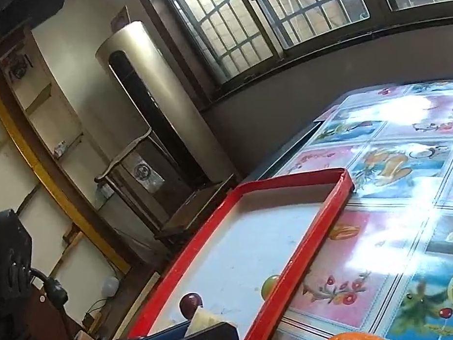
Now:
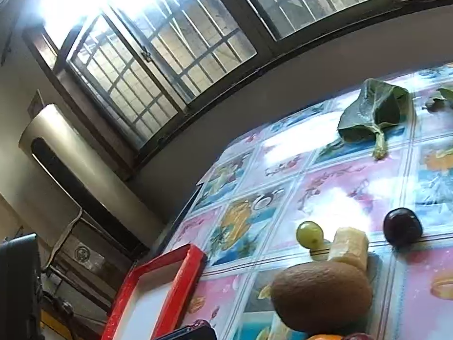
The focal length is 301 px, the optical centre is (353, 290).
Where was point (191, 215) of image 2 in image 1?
[311, 147]
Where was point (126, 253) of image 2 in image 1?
[187, 181]
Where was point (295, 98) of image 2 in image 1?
[401, 70]
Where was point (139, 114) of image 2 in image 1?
[228, 50]
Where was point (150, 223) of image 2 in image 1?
[217, 158]
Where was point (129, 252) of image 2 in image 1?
[190, 181]
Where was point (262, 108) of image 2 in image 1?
[365, 72]
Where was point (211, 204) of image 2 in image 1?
[341, 141]
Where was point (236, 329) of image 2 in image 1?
[418, 266]
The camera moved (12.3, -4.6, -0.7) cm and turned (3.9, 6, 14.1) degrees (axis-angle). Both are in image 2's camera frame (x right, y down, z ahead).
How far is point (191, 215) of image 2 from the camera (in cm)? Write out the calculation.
Same point in image 1: (311, 147)
Lens distortion: too large to triangulate
Depth: about 48.4 cm
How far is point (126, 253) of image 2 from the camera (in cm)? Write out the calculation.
Same point in image 1: (187, 181)
Lens distortion: too large to triangulate
Depth: about 146.4 cm
